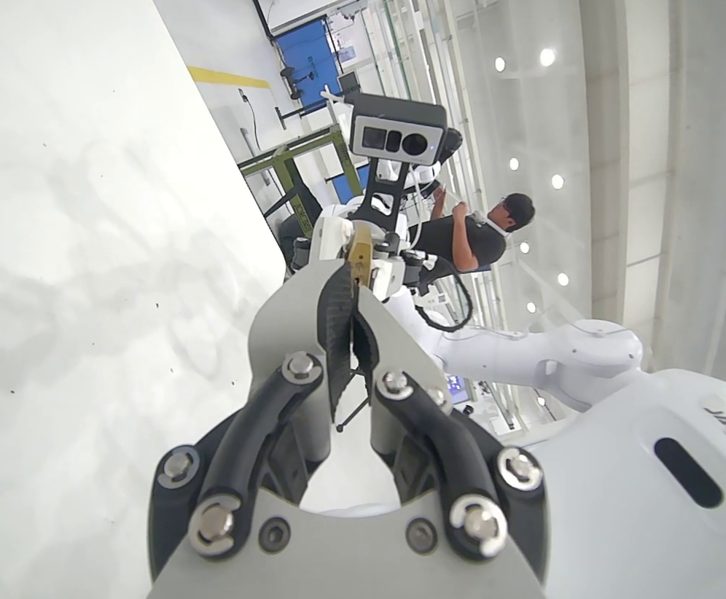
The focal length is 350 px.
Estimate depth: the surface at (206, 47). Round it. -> It's about 256 cm away.
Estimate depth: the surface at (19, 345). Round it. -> It's about 18 cm away.
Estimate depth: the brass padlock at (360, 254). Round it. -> It's about 16 cm away.
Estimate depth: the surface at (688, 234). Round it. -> It's about 324 cm away.
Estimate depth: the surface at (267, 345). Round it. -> It's about 10 cm away.
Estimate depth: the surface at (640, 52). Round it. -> It's about 277 cm away.
